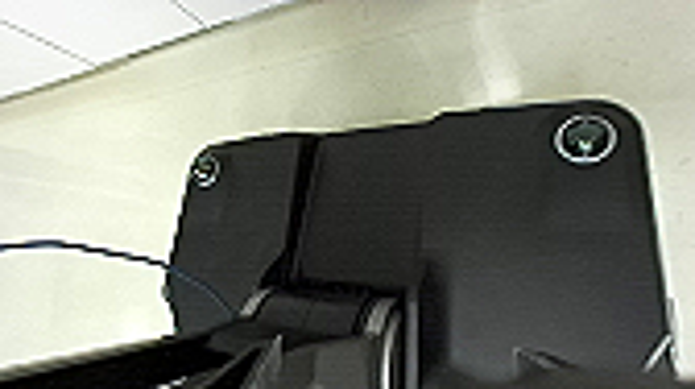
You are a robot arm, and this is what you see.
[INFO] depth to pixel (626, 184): 378 mm
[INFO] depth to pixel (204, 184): 624 mm
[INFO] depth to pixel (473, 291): 407 mm
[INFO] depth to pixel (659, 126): 605 mm
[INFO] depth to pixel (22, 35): 987 mm
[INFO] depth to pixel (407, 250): 471 mm
